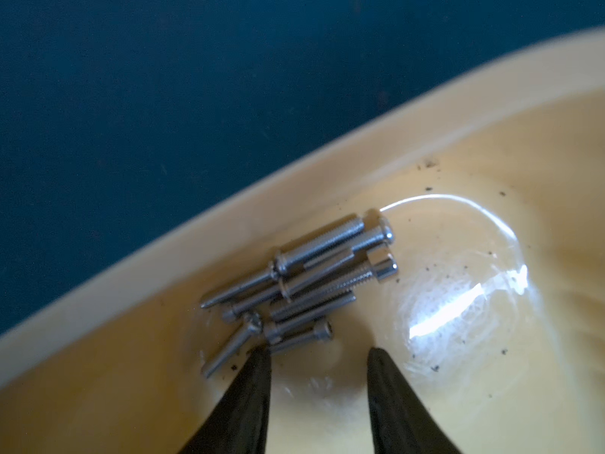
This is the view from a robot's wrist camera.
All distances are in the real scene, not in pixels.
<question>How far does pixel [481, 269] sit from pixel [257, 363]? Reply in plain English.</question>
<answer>Measured point to point, pixel [257, 363] and pixel [481, 269] are 3.3 inches apart.</answer>
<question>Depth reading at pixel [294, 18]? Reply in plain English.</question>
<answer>The depth of pixel [294, 18] is 3.3 inches.</answer>
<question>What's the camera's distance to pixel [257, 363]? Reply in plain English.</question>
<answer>Along the camera's viewing axis, pixel [257, 363] is 3.4 inches out.</answer>
